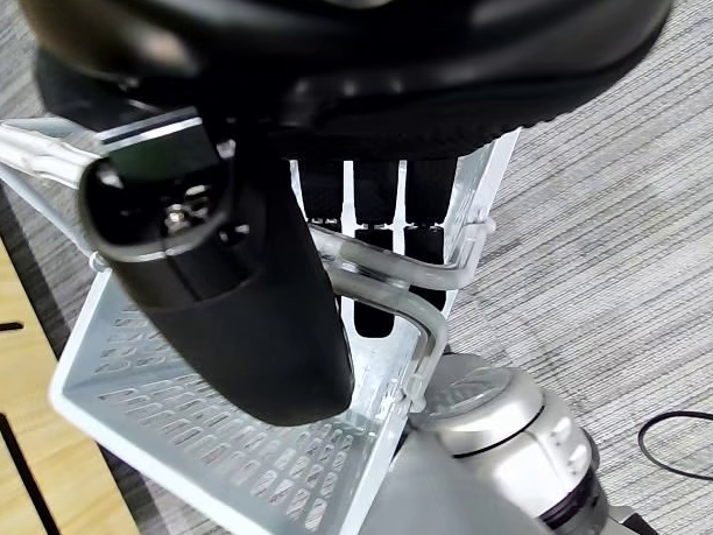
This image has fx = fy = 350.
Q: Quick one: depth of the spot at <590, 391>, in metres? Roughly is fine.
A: 0.52
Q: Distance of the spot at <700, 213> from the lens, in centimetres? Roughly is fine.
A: 52
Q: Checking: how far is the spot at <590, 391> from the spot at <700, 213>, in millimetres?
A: 304
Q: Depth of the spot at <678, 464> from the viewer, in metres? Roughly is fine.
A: 0.50
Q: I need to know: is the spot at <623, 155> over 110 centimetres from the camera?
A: No
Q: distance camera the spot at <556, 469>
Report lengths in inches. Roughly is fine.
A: 8
